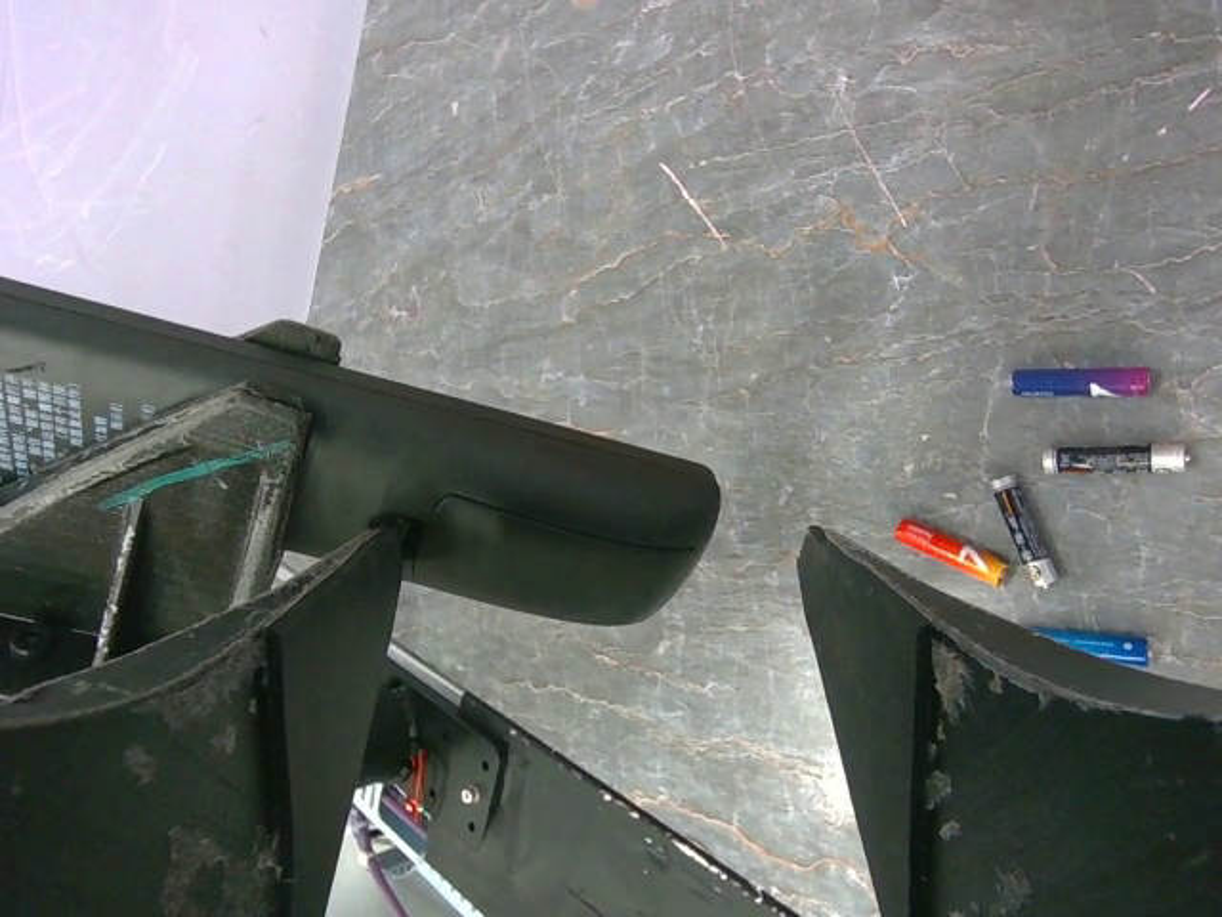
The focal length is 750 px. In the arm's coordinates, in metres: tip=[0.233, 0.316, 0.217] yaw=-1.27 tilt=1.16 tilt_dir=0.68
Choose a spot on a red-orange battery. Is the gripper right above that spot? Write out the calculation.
Red-orange battery: at (940, 545)
Where the gripper would land: (606, 551)
Gap right in the image ≈ 0.010 m
Gap up in the image ≈ 0.003 m
Image right, in the arm's axes = (cos(yaw), sin(yaw)) = (cos(-1.27), sin(-1.27)) = (0.296, -0.955)
Image up, in the arm's axes = (-sin(yaw), cos(yaw)) = (0.955, 0.296)
Move = gap right · image right + gap up · image up = 0.010 · (0.296, -0.955) + 0.003 · (0.955, 0.296) = (0.006, -0.009) m
Target = tip + move = (0.233, 0.316) + (0.006, -0.009) = (0.239, 0.307) m
Length of the move = √(0.006² + (-0.009)²) = 0.011 m
Lined up (within 0.02 m)? 0.011 < 0.02, so yes
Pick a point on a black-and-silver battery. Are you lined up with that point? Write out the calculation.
Black-and-silver battery: at (1028, 543)
Where the gripper would land: (606, 551)
Gap right in the image ≈ 0.042 m
Gap up in the image ≈ 0.003 m
Image right, in the arm's axes = (cos(yaw), sin(yaw)) = (cos(-1.27), sin(-1.27)) = (0.296, -0.955)
Image up, in the arm's axes = (-sin(yaw), cos(yaw)) = (0.955, 0.296)
Move = gap right · image right + gap up · image up = 0.042 · (0.296, -0.955) + 0.003 · (0.955, 0.296) = (0.015, -0.039) m
Target = tip + move = (0.233, 0.316) + (0.015, -0.039) = (0.248, 0.277) m
Length of the move = √(0.015² + (-0.039)²) = 0.042 m
Lined up (within 0.02 m)? 0.042 ≥ 0.02, so no
